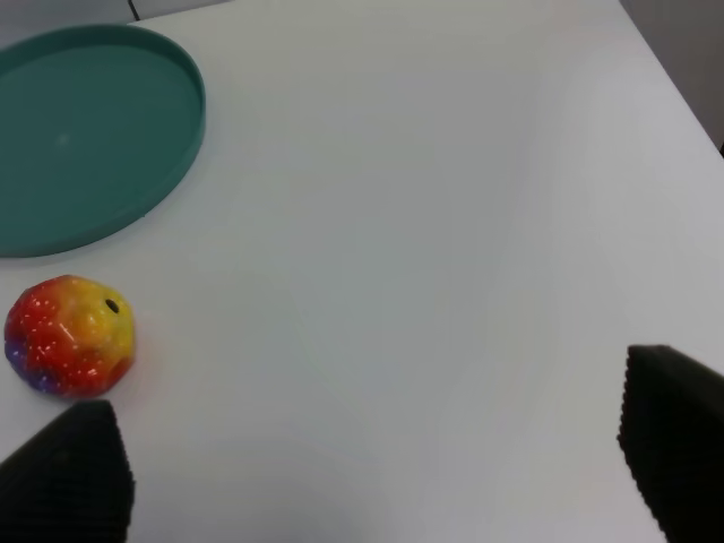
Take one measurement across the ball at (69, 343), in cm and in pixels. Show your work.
True span ≈ 6.8 cm
Edge pixels: (69, 275), (69, 396)
Span in the image = 396 - 275 = 121 px
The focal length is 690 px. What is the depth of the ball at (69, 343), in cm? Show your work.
Distance from the camera = focal length × true span / span in the image = 690 × 6.8 / 121 = 38.8 cm
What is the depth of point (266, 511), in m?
0.351
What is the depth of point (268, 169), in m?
0.506
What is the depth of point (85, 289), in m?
0.393
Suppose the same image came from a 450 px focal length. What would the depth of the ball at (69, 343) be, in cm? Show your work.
Distance from the camera = focal length × true span / span in the image = 450 × 6.8 / 121 = 25.3 cm
